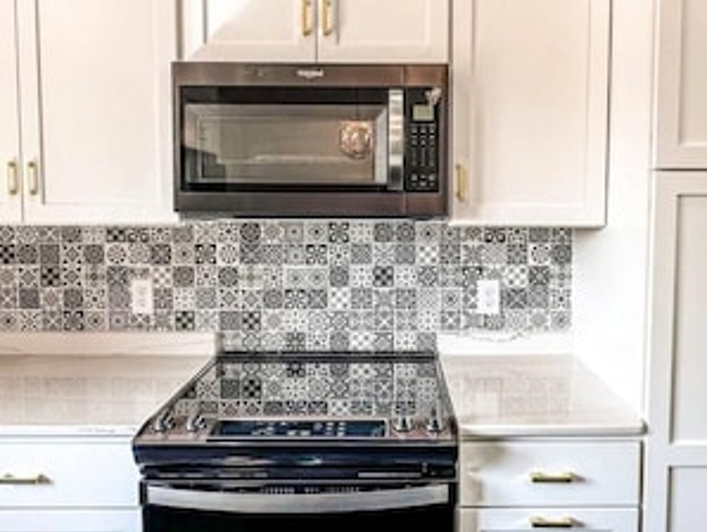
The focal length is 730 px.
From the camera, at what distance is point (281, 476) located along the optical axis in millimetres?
1693

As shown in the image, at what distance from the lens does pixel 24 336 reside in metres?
2.41

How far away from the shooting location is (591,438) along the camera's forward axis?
174 centimetres

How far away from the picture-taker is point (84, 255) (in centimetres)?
239

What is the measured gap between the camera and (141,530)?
5.89 ft

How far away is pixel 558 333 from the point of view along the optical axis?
7.74ft

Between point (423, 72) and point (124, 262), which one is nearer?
point (423, 72)

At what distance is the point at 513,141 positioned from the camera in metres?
1.99

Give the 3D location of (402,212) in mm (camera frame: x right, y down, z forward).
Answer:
(134, -145, 1933)

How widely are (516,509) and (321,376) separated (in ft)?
2.23

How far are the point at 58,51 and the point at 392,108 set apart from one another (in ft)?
3.05

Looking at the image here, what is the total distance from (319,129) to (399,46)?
0.32 m

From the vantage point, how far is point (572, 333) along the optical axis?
7.71 ft

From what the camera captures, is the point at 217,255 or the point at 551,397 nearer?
the point at 551,397

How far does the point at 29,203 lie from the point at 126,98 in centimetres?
40

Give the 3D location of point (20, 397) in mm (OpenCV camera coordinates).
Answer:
(-872, 342, 2003)

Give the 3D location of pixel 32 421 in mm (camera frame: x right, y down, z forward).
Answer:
(-768, 370, 1832)

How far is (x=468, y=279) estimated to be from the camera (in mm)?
2344

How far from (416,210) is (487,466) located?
0.67 metres

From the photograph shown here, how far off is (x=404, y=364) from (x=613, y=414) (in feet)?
2.30

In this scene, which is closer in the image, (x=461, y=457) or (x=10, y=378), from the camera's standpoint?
(x=461, y=457)
